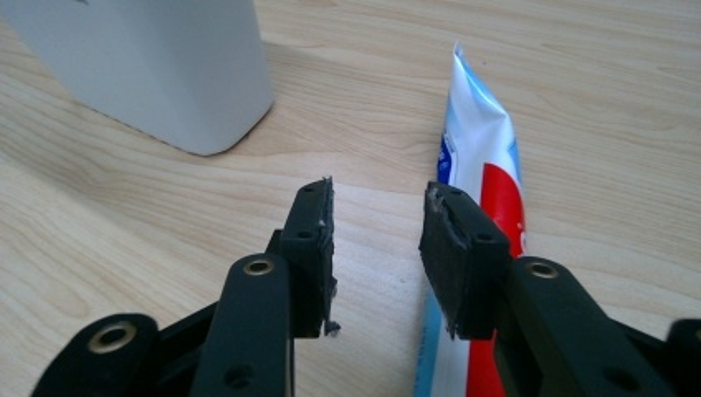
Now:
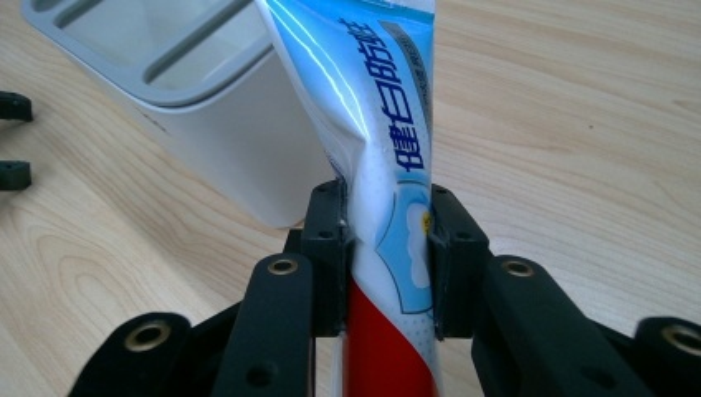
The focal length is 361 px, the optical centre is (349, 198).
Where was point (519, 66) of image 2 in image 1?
[422, 26]
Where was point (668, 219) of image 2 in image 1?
[552, 119]
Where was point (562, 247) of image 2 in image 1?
hidden
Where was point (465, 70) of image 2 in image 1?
[377, 29]
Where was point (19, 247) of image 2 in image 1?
out of view
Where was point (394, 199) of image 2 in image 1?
moved
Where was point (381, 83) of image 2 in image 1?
out of view
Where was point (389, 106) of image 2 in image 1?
out of view
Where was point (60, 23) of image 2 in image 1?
out of view
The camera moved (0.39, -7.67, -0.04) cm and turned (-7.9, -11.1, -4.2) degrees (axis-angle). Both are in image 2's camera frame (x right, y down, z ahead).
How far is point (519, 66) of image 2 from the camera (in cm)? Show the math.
Same point in image 1: (422, 26)
Lens distortion: small
Corrected for the turn = (422, 26) rotated by (7.9, 11.1, 4.2) degrees = (525, -45)
Disparity in y = -45 - 66 = -111 px
Pixels from centre = -45 - 198 = -243 px
Depth = (focal length × move down - pixels from centre × move ahead) / disparity = (361 × (-7.67) - (-243) × (-0.04)) / (-111) = (-2768.87 - 9.72) / (-111) = -2778.59 / (-111) = 25.0 cm
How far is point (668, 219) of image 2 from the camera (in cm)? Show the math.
Same point in image 1: (552, 119)
Lens distortion: small
Corrected for the turn = (552, 119) rotated by (7.9, 11.1, 4.2) degrees = (677, 70)
Disparity in y = 70 - 219 = -149 px
Pixels from centre = 70 - 198 = -128 px
Depth = (focal length × move down - pixels from centre × move ahead) / disparity = (361 × (-7.67) - (-128) × (-0.04)) / (-149) = (-2768.87 - 5.12) / (-149) = -2773.99 / (-149) = 18.6 cm
